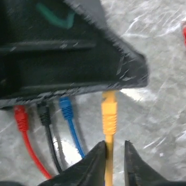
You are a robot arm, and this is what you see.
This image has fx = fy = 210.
Question: Sideways adjustment for the yellow plug at (108, 114), in cm? Positive means left.
Answer: 0.3

Question: What left-right shift would put the TCP in line with the black switch at (54, 47), in cm? Positive means left.
Answer: 2.6

